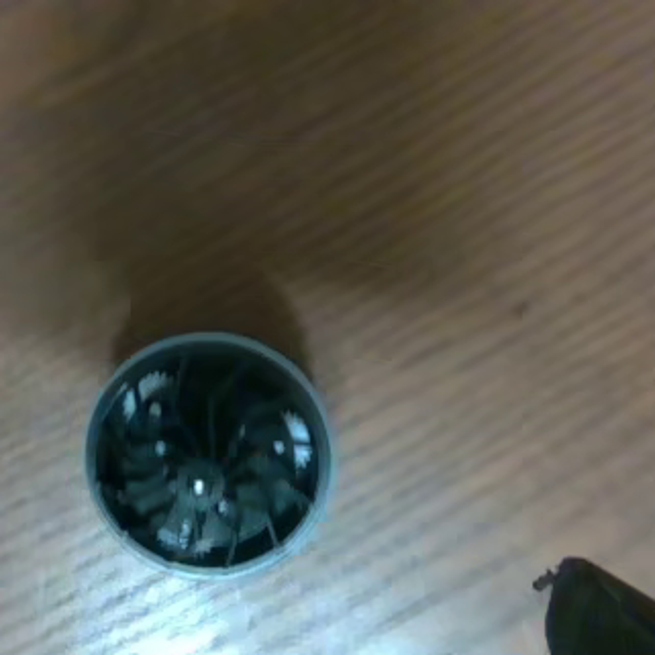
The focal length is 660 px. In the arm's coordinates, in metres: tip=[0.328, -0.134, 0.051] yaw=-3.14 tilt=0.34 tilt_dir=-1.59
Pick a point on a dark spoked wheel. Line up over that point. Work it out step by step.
Dark spoked wheel: at (209, 451)
Where the gripper would land: (253, 520)
Gap right in the picture ≈ -0.009 m
Gap up in the picture ≈ 0.014 m
Picture right, in the arm's axes = (cos(yaw), sin(yaw)) = (cos(-3.14), sin(-3.14)) = (-1.000, -0.002)
Picture up, in the arm's axes = (-sin(yaw), cos(yaw)) = (0.002, -1.000)
Move = gap right × picture right + gap up × picture up = -0.009 × (-1.000, -0.002) + 0.014 × (0.002, -1.000) = (0.009, -0.014) m
Goal = tip + move = (0.328, -0.134) + (0.009, -0.014) = (0.337, -0.148) m
Length of the move = √(0.009² + (-0.014)²) = 0.017 m
Already lined up (within 0.02 m)? 0.017 < 0.02, so yes
